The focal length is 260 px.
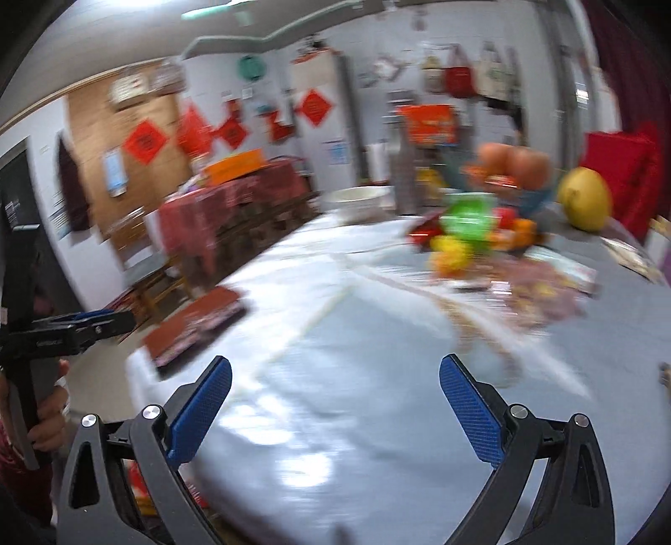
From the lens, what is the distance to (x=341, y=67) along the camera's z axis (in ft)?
6.010

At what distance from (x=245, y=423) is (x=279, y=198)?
5.879 feet

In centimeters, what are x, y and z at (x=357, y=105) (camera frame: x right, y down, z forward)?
(19.3, -182.1, 215.4)

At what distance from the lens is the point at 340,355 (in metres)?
0.231

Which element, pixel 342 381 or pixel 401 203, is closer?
pixel 342 381

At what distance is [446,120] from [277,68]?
6.836ft

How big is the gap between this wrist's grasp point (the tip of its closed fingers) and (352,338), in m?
0.120

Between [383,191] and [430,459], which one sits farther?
[383,191]

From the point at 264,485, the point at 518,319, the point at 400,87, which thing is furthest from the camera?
the point at 400,87

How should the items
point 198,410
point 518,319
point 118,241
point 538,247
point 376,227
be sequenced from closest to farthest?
1. point 198,410
2. point 518,319
3. point 538,247
4. point 376,227
5. point 118,241

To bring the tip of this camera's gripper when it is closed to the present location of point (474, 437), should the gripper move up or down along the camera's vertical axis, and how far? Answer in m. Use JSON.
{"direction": "down", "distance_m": 0.017}

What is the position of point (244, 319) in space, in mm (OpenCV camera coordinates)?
(-116, 43, 304)

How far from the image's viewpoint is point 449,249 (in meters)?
0.282

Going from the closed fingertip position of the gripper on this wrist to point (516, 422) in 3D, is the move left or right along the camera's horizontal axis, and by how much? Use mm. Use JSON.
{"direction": "right", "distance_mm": 54}

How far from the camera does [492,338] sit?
0.207 meters

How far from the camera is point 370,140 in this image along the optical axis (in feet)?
7.640

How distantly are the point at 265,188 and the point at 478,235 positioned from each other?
1.643 m

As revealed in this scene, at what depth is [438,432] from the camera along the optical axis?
0.150 m

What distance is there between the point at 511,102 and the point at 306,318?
2.384 metres

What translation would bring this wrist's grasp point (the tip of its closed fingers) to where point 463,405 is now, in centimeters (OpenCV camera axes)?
(4.7, 1.0, -4.6)

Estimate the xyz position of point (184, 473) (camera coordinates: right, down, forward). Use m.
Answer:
(-0.125, 0.154, 0.139)

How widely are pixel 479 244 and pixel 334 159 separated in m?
2.419

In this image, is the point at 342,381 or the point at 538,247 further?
the point at 538,247

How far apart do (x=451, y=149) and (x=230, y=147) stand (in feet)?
6.945

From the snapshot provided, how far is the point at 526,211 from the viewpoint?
38.0 centimetres

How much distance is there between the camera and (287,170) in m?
1.766

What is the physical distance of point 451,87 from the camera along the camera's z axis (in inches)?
59.76
